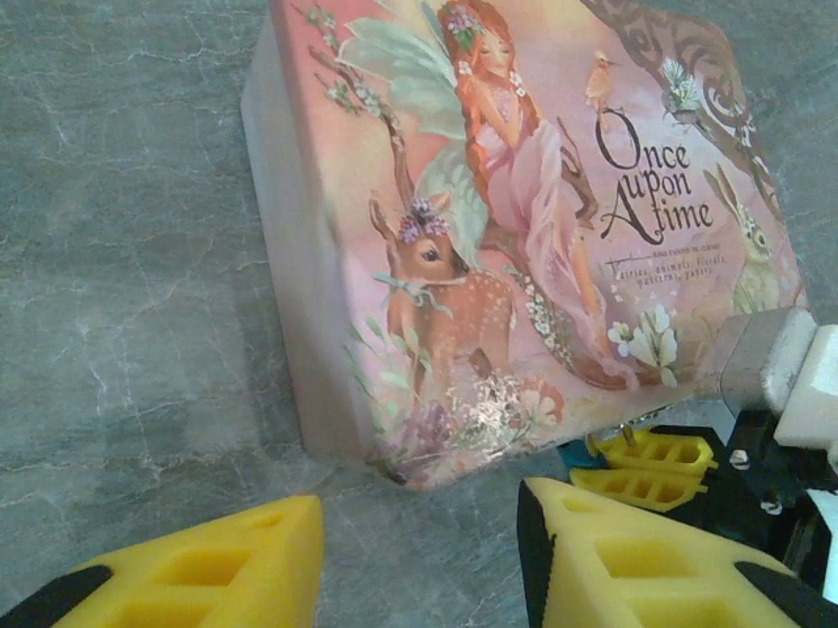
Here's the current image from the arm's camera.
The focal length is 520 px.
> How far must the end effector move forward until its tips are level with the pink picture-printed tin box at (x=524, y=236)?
The pink picture-printed tin box at (x=524, y=236) is 10.4 cm ahead.
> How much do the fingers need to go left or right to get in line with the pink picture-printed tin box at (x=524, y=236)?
For the pink picture-printed tin box at (x=524, y=236): 3.6 cm to the right.
